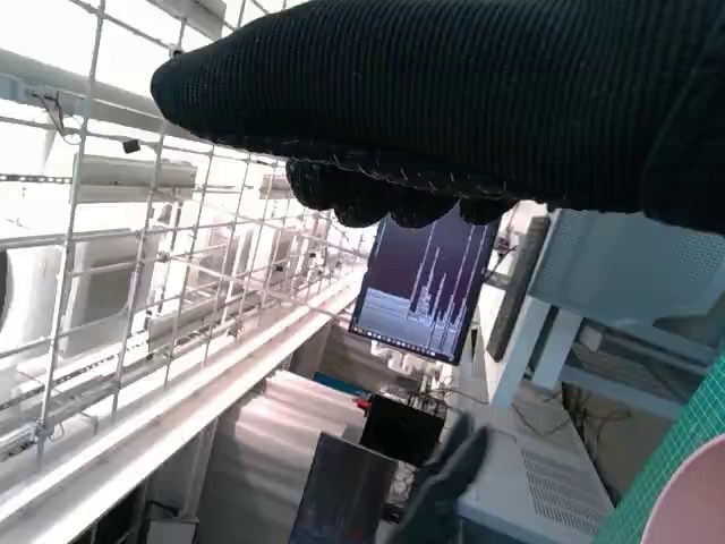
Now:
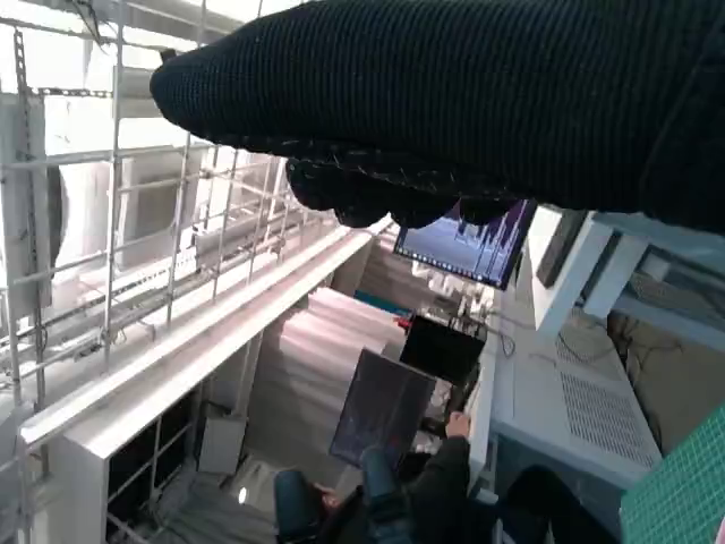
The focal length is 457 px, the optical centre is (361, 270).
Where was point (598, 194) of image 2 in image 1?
on the gripper
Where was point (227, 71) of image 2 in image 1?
on the gripper
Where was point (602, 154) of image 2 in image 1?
on the gripper
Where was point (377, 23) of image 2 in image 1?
on the gripper
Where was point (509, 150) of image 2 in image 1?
on the gripper
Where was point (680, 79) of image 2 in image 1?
on the gripper
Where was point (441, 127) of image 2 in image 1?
on the gripper
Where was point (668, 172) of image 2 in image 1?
on the gripper
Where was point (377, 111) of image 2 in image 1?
on the gripper
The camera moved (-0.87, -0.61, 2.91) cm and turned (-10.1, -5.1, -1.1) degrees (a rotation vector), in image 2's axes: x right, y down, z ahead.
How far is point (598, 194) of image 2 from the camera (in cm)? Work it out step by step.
Same point in image 1: it moves with the camera, so can't triangulate
Estimated depth: about 5.7 cm
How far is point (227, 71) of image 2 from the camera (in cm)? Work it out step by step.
Same point in image 1: it moves with the camera, so can't triangulate
Estimated depth: about 7.1 cm
